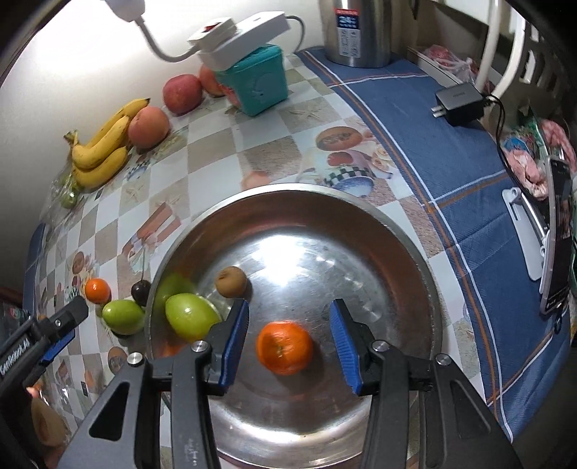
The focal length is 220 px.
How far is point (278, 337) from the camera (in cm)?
13.9
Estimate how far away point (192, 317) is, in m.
0.154
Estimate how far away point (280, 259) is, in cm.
19.0
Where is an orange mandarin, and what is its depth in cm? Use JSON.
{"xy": [284, 347], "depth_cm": 13.4}
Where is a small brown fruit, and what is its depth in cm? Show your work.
Position in the image: (230, 282)
Edges: (231, 266), (231, 298)
Size in the image = 298 - 266 = 32 px
Physical size: about 2.6 cm
Distance from the camera = focal length * physical size / size in the image = 220 * 2.6 / 32 = 17.9 cm
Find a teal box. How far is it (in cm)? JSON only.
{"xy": [259, 83], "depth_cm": 21.7}
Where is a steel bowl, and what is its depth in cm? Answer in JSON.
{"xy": [360, 258], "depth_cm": 17.3}
